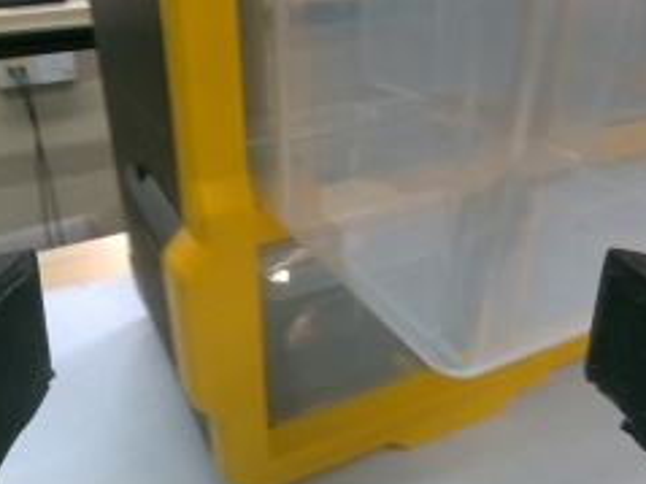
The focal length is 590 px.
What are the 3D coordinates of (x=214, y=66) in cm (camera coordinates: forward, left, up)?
(14.3, 2.7, 4.4)

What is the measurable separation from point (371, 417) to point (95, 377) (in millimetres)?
137

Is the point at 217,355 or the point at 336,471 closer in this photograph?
the point at 217,355

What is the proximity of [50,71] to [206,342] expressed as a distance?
1.097 meters

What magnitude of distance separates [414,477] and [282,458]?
2.22 inches

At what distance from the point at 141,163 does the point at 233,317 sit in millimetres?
75

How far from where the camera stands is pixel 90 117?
116.1 centimetres

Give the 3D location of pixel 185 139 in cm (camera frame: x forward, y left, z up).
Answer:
(15.1, 3.6, 2.7)

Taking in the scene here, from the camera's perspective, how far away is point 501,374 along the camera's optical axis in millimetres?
259

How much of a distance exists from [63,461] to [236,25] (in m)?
0.192

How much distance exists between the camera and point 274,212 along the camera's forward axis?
0.536 feet

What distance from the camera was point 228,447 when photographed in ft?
0.665

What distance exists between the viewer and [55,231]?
1.210 meters

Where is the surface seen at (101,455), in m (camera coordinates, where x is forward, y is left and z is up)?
(0.236, 0.093, -0.089)

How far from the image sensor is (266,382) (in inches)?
8.43

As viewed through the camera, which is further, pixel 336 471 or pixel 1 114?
pixel 1 114

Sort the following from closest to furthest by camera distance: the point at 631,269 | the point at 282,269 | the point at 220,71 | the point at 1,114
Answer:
the point at 631,269 → the point at 220,71 → the point at 282,269 → the point at 1,114

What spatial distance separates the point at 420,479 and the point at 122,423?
0.419 feet

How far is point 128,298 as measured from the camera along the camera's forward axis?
0.336m

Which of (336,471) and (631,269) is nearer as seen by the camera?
(631,269)

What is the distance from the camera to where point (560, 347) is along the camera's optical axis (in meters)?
0.275

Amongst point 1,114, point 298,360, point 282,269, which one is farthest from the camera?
point 1,114

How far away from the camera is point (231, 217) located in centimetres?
16.0
